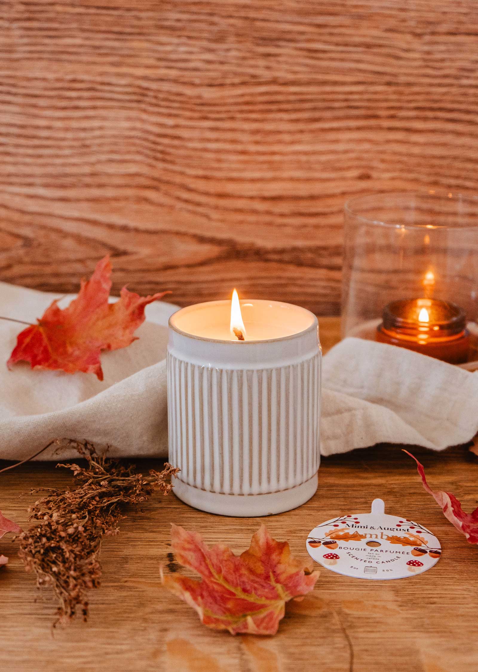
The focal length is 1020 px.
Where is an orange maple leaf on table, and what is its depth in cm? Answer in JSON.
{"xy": [83, 328], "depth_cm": 61.5}
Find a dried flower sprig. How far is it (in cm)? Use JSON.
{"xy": [82, 524], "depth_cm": 46.9}
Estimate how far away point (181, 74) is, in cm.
72.5
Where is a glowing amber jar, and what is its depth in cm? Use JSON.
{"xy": [426, 328], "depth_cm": 63.8}
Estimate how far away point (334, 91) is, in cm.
73.1
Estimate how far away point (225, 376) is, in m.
0.497
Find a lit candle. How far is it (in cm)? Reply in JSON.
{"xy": [243, 406], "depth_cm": 50.0}
